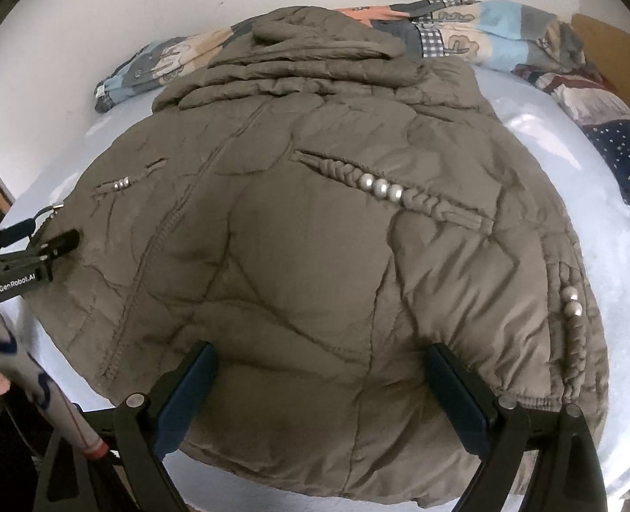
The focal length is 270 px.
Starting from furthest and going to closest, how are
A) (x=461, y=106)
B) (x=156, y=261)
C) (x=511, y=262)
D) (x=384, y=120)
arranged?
(x=461, y=106)
(x=384, y=120)
(x=156, y=261)
(x=511, y=262)

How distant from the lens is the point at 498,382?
0.086m

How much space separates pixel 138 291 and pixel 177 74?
2.851 ft

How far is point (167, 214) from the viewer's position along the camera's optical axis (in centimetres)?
17.0

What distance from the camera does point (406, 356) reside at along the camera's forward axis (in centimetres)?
10.4

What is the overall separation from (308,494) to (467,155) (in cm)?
22.3

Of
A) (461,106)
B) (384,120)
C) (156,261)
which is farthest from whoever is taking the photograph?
(461,106)

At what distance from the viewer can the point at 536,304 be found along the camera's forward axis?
97 mm

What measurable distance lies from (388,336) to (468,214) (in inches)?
3.24

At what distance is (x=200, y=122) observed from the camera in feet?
0.840

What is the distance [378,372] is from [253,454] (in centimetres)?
6.4

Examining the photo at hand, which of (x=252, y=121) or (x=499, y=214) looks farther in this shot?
(x=252, y=121)

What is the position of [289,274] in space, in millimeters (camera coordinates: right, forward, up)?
(-12, 128, -9)

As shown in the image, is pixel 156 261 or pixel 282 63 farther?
pixel 282 63

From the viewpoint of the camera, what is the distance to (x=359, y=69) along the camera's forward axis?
0.796 feet

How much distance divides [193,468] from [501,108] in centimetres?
54.7

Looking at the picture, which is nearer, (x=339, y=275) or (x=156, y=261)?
(x=339, y=275)

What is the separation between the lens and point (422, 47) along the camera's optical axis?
0.473 meters

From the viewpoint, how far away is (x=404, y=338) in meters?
0.108

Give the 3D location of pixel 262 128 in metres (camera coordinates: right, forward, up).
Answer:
(-0.047, 0.217, 0.113)

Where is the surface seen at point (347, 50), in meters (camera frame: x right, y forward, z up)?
(0.036, 0.246, 0.241)

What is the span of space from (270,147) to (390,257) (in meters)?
0.129

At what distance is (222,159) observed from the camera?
7.71 inches
